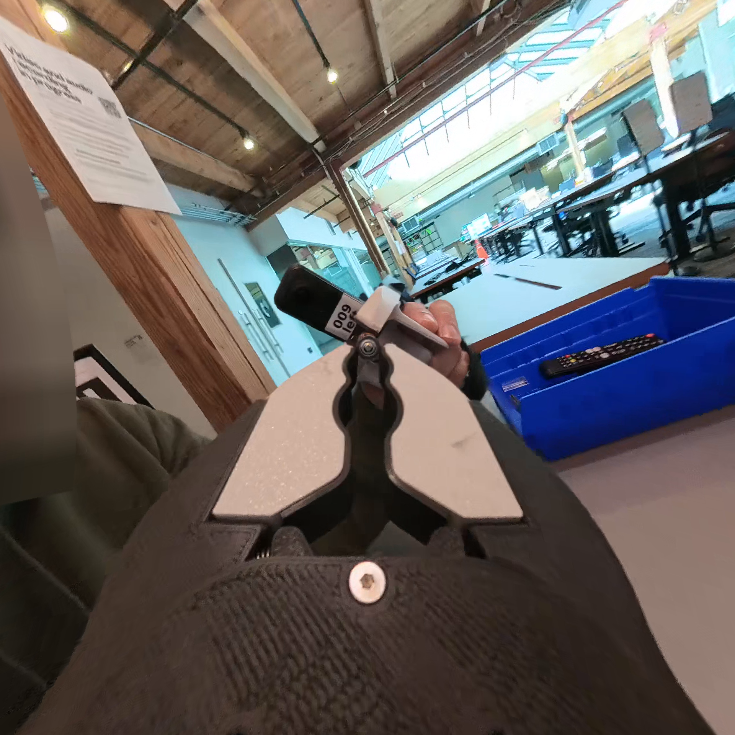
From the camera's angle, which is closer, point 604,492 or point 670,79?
point 604,492

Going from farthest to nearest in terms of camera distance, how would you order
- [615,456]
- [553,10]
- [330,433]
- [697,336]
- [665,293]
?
[553,10]
[665,293]
[615,456]
[697,336]
[330,433]

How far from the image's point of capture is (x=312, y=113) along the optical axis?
166.83 inches

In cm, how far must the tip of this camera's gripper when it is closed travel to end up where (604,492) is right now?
33.0

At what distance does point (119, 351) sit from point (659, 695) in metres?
3.942

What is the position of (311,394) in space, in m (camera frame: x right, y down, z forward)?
(-0.018, 0.009, 0.097)

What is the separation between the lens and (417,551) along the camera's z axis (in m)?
0.357

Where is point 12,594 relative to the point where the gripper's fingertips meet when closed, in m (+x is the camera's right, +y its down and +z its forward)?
(-0.282, 0.188, 0.100)

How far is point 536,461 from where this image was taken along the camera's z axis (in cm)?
7.6

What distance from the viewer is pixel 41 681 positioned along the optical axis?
0.233 m

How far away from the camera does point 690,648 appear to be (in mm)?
197

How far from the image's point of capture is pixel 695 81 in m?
2.000

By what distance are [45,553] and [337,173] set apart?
5.641 m

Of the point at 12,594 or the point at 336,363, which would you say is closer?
the point at 336,363

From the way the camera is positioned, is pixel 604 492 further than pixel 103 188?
No

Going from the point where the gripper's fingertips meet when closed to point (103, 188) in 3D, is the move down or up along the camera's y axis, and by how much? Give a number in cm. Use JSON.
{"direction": "up", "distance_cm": 43.3}

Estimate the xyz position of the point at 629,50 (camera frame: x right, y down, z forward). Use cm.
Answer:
(362.6, -438.2, 426.1)

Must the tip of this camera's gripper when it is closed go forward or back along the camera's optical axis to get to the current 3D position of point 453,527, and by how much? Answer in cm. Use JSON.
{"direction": "back", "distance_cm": 8.2}

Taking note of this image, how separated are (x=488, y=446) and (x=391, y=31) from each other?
5.251 metres

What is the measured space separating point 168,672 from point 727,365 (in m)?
0.487

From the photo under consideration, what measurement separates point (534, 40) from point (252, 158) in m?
4.290

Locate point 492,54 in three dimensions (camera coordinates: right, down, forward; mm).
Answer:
(1649, -4125, 4069)

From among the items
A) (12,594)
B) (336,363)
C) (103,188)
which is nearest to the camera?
(336,363)

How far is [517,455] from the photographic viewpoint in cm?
7.7

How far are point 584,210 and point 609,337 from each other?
366.9 cm

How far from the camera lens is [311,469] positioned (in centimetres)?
7.3

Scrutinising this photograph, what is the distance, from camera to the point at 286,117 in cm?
364.2
